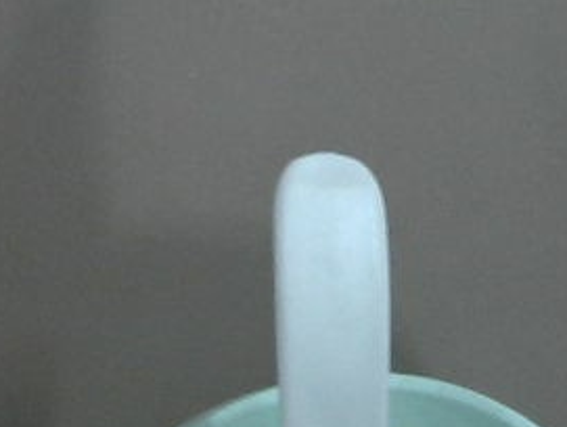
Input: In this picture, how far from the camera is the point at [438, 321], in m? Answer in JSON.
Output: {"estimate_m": 0.259}
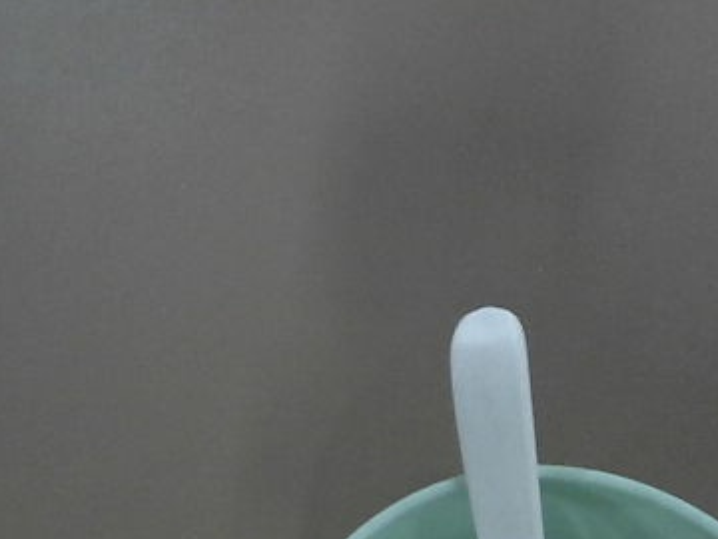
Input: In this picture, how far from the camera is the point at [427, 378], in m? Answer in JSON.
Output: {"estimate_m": 0.278}
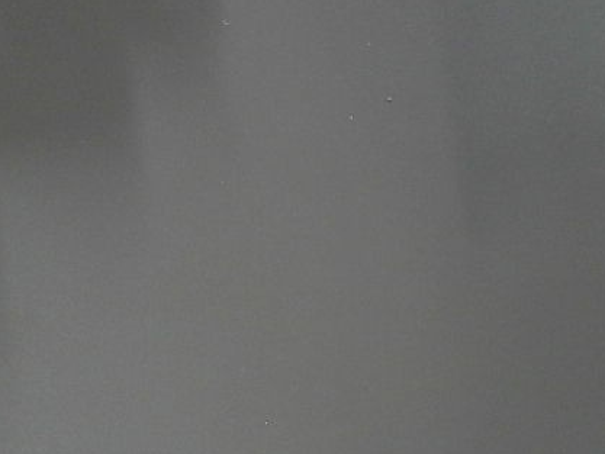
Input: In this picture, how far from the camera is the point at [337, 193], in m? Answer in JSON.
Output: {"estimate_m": 0.338}
